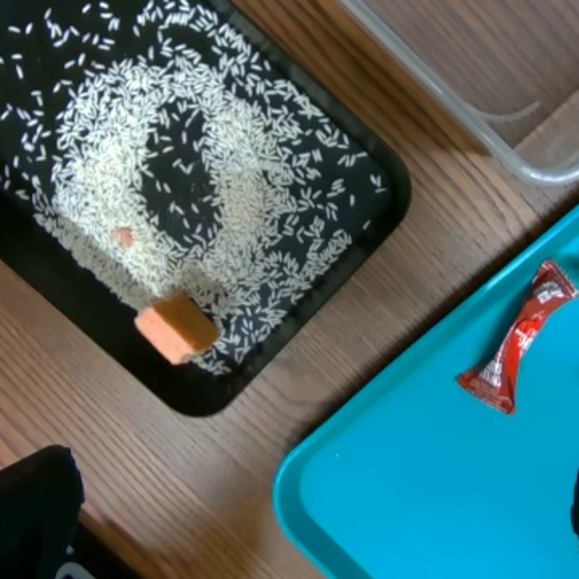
Spin the picture a full turn in its own plane. Which side of the orange cube at (x=174, y=324) is the small red packet at (x=489, y=383) on then, left or right? Answer: right
If the small red packet at (x=489, y=383) is nudged a bit to the left in the camera view, does the horizontal gap between it and the orange cube at (x=174, y=324) shrink? Answer: yes
